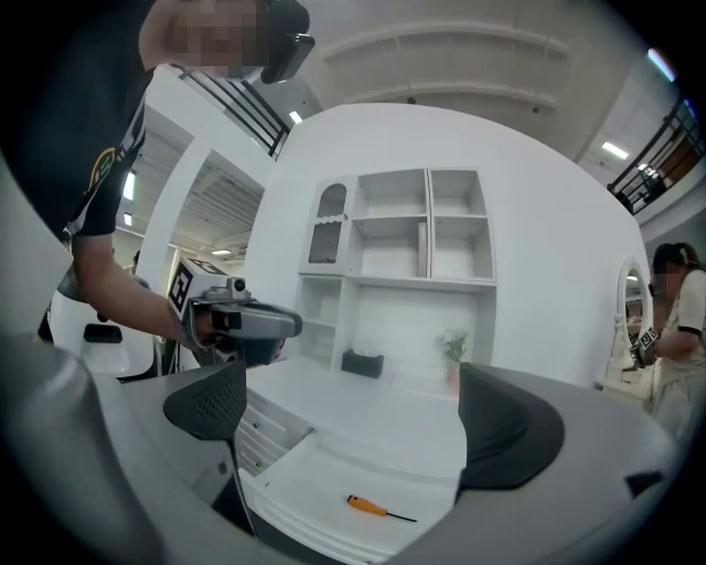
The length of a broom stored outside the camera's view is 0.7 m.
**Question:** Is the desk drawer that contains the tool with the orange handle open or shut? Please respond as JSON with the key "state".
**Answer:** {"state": "open"}

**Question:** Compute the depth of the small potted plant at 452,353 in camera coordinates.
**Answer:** Close to 27.0 in.

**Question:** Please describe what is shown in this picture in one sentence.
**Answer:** A fisheye view from between two gripper jaws shows a white desk with shelving against a white wall, a screwdriver lying in the desk area, and people holding devices at either side.

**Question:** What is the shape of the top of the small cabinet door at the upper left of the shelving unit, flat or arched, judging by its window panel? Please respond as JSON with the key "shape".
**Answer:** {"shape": "arched"}

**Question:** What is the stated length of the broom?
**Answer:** 0.7 m

